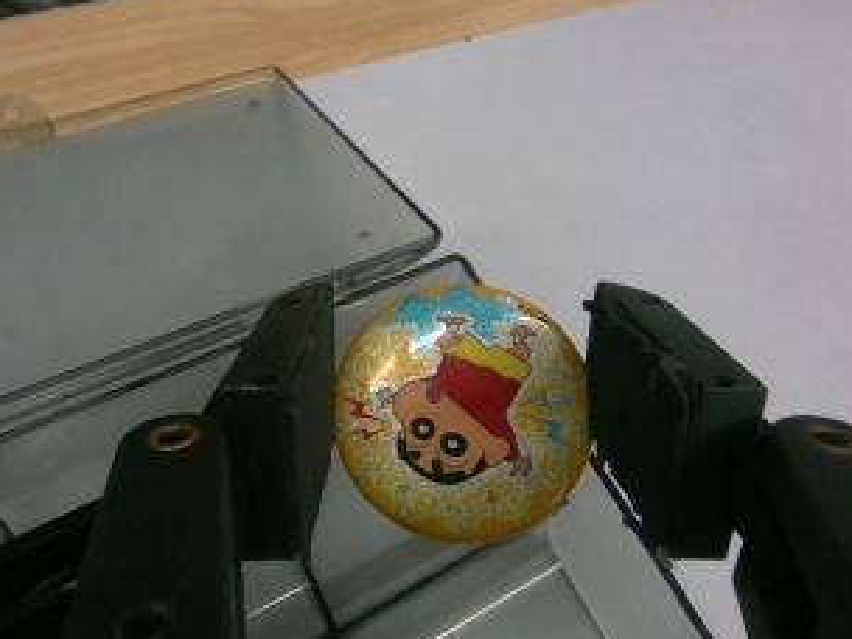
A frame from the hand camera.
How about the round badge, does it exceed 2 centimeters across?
Yes.

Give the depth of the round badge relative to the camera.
Approx. 8.9 centimeters.

